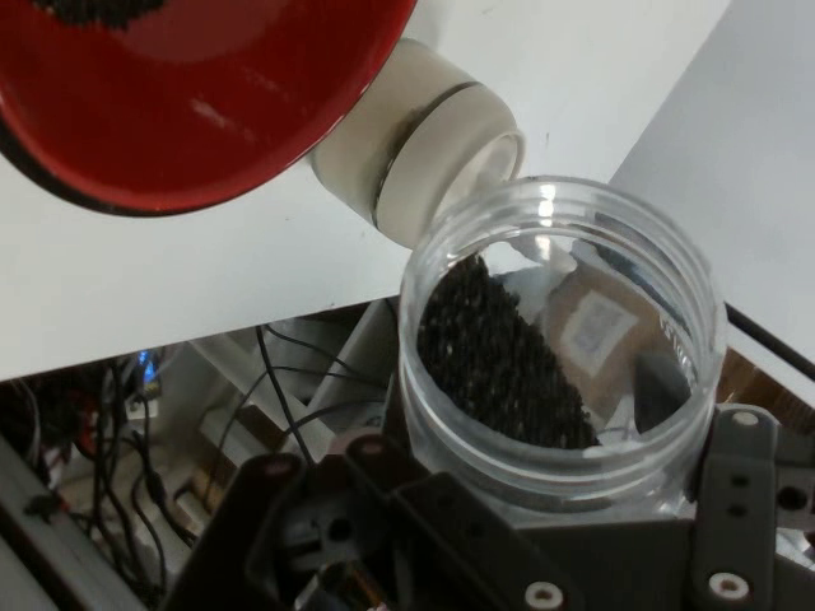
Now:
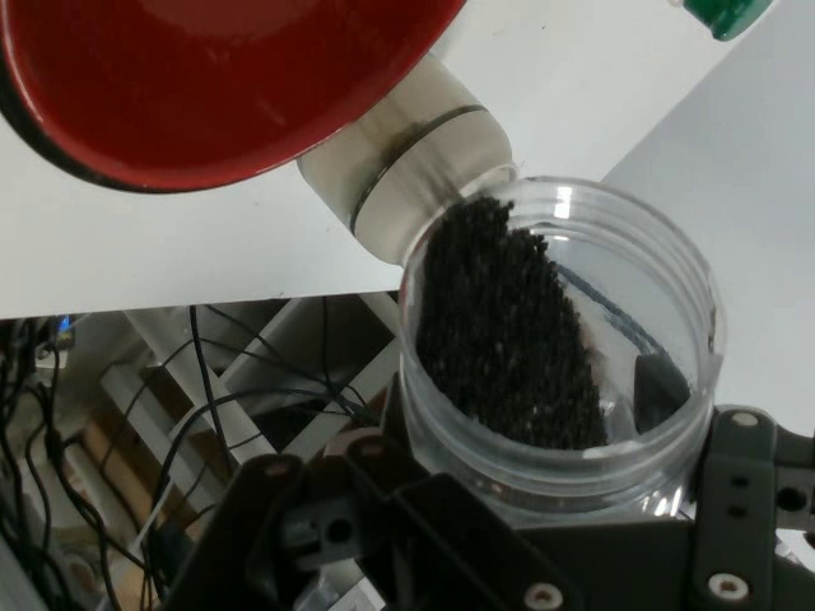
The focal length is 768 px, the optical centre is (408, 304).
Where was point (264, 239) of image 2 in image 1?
[301, 253]
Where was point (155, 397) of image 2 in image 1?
[250, 433]
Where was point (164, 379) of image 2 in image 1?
[254, 414]
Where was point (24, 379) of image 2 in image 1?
[119, 432]
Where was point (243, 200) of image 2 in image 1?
[272, 218]
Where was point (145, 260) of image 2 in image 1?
[192, 290]
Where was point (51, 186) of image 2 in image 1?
[89, 233]
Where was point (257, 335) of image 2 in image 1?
[336, 358]
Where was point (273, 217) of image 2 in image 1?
[304, 229]
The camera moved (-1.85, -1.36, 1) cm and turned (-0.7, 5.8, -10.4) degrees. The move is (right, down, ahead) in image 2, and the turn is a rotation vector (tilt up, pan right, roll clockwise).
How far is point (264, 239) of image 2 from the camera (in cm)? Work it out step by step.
Same point in image 1: (301, 253)
Lens distortion: small
With the camera's turn undone = (301, 253) rotated by (0.7, -5.8, 10.4) degrees = (233, 217)
Disparity in x = 233 - 264 = -31 px
Pixels from centre = 233 - 408 = -175 px
Depth = (focal length · move right - pixels from centre · move ahead) / disparity = (768 · (-1.85) - (-175) · 1) / (-31) = (-1420.8 - (-175)) / (-31) = -1245.8 / (-31) = 40.2 cm
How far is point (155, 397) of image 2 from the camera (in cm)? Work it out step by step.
Same point in image 1: (250, 433)
Lens distortion: small
With the camera's turn undone = (250, 433) rotated by (0.7, -5.8, 10.4) degrees = (147, 388)
Disparity in y = 388 - 397 = -9 px, too small to triangulate
Depth ≈ 163.3 cm
